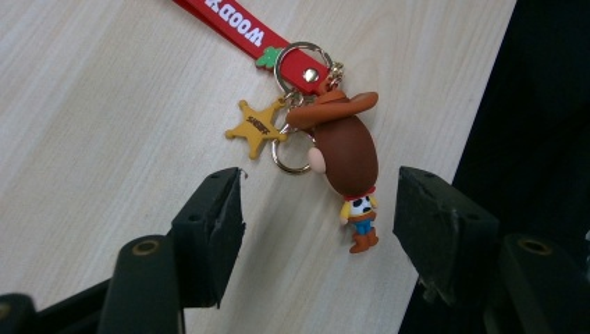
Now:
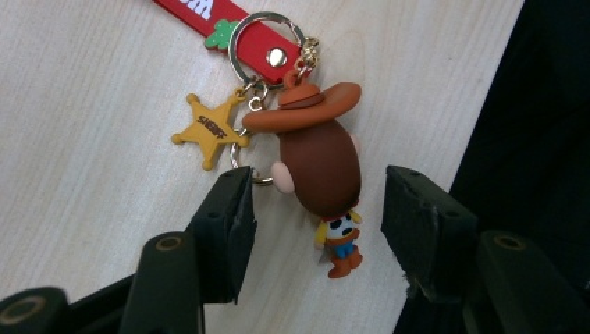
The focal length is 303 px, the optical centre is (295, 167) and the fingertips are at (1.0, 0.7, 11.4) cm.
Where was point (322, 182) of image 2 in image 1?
[347, 164]
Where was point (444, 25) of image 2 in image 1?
[440, 58]
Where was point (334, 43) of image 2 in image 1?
[354, 68]
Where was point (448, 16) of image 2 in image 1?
[443, 50]
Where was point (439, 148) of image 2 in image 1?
[440, 151]
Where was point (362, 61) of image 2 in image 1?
[376, 82]
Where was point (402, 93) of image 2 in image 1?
[409, 107]
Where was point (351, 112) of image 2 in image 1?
[370, 113]
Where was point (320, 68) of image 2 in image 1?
[343, 86]
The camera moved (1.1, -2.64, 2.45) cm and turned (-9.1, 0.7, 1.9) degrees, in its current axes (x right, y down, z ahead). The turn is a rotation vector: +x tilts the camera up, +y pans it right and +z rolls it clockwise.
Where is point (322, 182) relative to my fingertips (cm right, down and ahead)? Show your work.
Same point in image 1: (347, 164)
Lens distortion: small
With the camera's turn undone = (347, 164) rotated by (9.1, -0.7, -1.9) degrees = (343, 114)
Parallax in y = 114 - 182 = -68 px
Pixels from centre = 114 - 167 = -53 px
Depth = (focal length * move down - pixels from centre * move ahead) / parallax = (303 * (-2.64) - (-53) * 2.45) / (-68) = (-799.92 - (-129.85)) / (-68) = -670.07 / (-68) = 9.9 cm
Right of the camera = (x - centre x) * depth / focal length = (322 - 295) * 9.9 / 303 = 0.9 cm
Down from the camera = (y - centre y) * depth / focal length = (182 - 167) * 9.9 / 303 = 0.5 cm
Offset = (right, down, depth) - fingertips = (0.9, 0.5, 9.9) - (1.0, 0.7, 11.4) = (-0.1, -0.2, -1.5) cm
Between the fingers? yes
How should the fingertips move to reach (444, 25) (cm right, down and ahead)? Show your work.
Same point in image 1: (440, 58)
Lens distortion: small
With the camera's turn undone = (440, 58) rotated by (9.1, -0.7, -1.9) degrees = (441, -5)
Parallax in y = -5 - 25 = -30 px
Pixels from centre = -5 - 167 = -172 px
Depth = (focal length * move down - pixels from centre * move ahead) / parallax = (303 * (-2.64) - (-172) * 2.45) / (-30) = (-799.92 - (-421.4)) / (-30) = -378.52 / (-30) = 12.6 cm
Right of the camera = (x - centre x) * depth / focal length = (444 - 295) * 12.6 / 303 = 6.2 cm
Down from the camera = (y - centre y) * depth / focal length = (25 - 167) * 12.6 / 303 = -5.9 cm
Offset = (right, down, depth) - fingertips = (6.2, -5.9, 12.6) - (1.0, 0.7, 11.4) = (5.2, -6.6, 1.2) cm
Between the fingers? no
